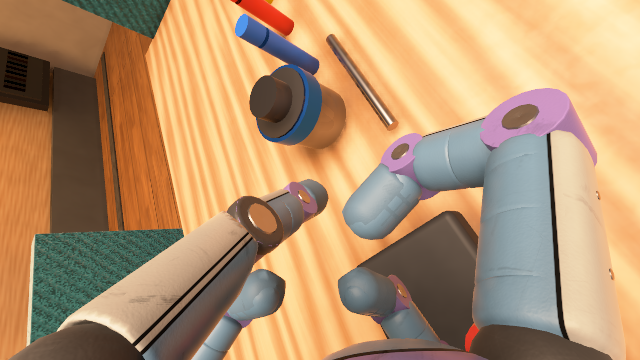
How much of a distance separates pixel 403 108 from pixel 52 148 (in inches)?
202.15

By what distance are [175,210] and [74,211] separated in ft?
6.981

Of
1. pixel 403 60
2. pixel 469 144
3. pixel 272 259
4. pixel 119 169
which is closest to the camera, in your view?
pixel 469 144

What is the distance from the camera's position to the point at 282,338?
44.1cm

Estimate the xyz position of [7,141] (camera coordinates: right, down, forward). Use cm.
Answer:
(-398.8, -49.1, 361.9)

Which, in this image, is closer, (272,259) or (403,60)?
(403,60)

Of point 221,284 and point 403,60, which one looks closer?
point 221,284

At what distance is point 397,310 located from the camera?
0.149m

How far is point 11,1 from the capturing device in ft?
12.918

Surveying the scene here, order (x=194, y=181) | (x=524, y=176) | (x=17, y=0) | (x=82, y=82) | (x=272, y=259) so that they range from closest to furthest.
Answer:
(x=524, y=176)
(x=272, y=259)
(x=194, y=181)
(x=17, y=0)
(x=82, y=82)

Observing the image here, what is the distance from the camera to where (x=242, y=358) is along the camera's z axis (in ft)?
1.640

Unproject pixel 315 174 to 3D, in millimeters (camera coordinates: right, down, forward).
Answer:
(-7, -8, 428)

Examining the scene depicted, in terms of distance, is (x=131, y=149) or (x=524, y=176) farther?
(x=131, y=149)

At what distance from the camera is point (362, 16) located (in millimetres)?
397

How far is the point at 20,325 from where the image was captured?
2755mm

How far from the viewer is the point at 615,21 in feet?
0.757

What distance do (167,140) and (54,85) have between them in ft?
17.524

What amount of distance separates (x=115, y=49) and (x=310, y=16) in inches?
206.36

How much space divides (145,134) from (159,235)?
2.812 meters

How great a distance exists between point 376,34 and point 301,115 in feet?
0.526

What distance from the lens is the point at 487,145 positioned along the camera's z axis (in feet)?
0.262

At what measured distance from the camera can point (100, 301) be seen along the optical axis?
0.177 ft

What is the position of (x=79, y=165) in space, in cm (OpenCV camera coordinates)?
(-333.6, -20.1, 393.4)
